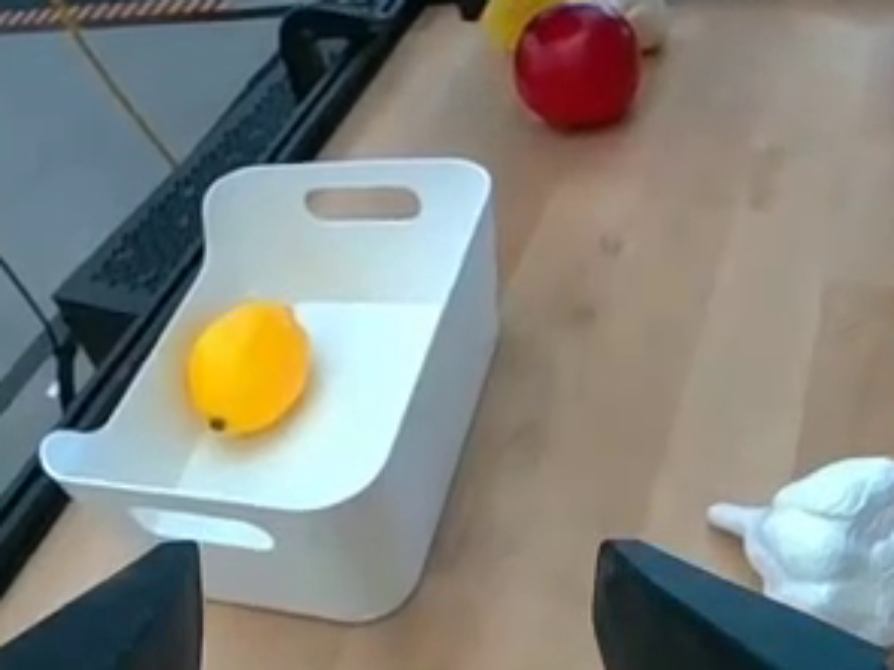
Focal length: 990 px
Question: If a scanner read this picture from top to bottom, which of the lemon at pixel column 253, row 347 or the red tomato at pixel column 577, row 59 would get scanned last?
Answer: the lemon

Question: From the viewpoint of someone looking back toward the camera, is the lemon at pixel column 253, row 347 right of the red tomato at pixel column 577, row 59?
Answer: yes

Question: If a scanner bar swept this photo starting at its right side, which would it pass over sooner, the lemon at pixel column 253, row 347 or the red tomato at pixel column 577, row 59?
Answer: the red tomato

